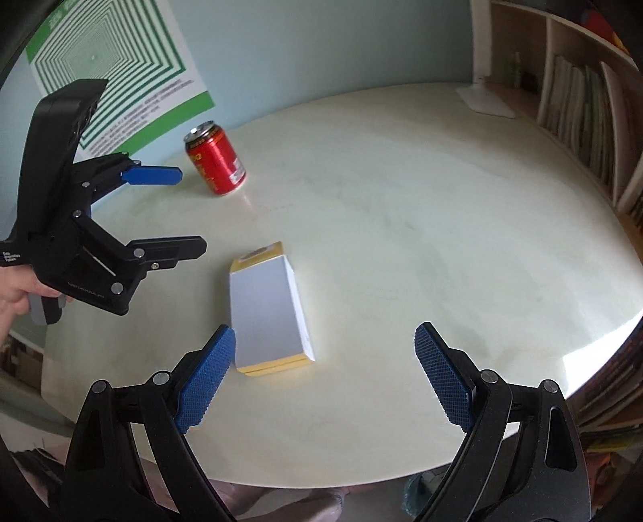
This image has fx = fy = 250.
Operator: Seen from the camera, which is farther off, the spot at pixel <287, 166> or the spot at pixel <283, 381>? Reply in plain English.
Robot: That's the spot at pixel <287, 166>.
Operator: Estimate the distance from the camera to the spot at pixel <159, 142>. Reply in plain English.
Robot: Roughly 509 mm.
Operator: What distance is the spot at pixel <497, 215> from the camera at? Reply in plain English.
Robot: 235 mm from the camera.
